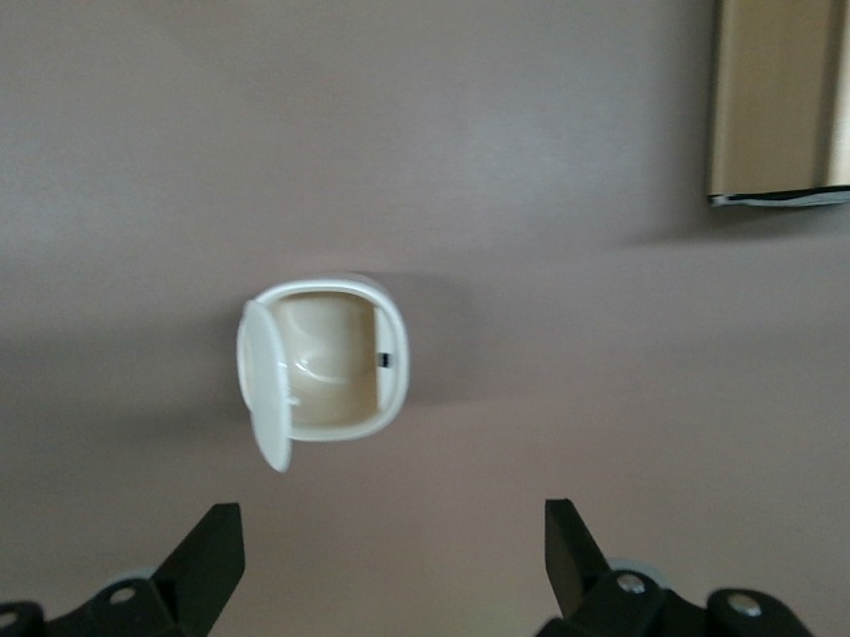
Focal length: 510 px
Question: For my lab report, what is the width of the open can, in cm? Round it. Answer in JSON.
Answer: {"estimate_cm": 14}

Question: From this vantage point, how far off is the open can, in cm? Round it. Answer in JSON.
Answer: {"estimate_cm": 41}

